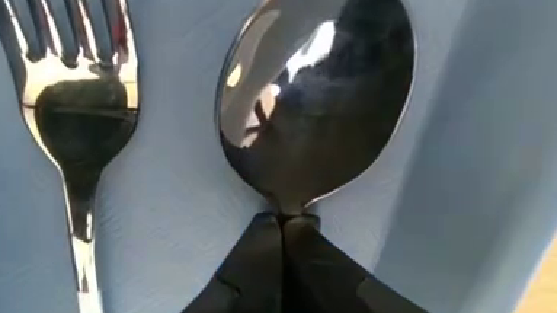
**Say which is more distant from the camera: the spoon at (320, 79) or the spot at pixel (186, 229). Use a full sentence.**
Looking at the spoon at (320, 79) and the spot at pixel (186, 229), the one further back is the spot at pixel (186, 229).

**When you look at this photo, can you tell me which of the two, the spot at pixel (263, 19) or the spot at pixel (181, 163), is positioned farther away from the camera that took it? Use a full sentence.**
Out of the spot at pixel (263, 19) and the spot at pixel (181, 163), the one further from the camera is the spot at pixel (181, 163).

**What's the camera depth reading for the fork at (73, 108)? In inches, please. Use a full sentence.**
Along the camera's viewing axis, the fork at (73, 108) is 4.1 inches out.

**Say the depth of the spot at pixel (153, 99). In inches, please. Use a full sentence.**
From where the picture was taken, the spot at pixel (153, 99) is about 4.3 inches away.

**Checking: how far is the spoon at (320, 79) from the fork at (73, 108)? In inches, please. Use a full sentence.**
The direct distance between the spoon at (320, 79) and the fork at (73, 108) works out to 2.2 inches.

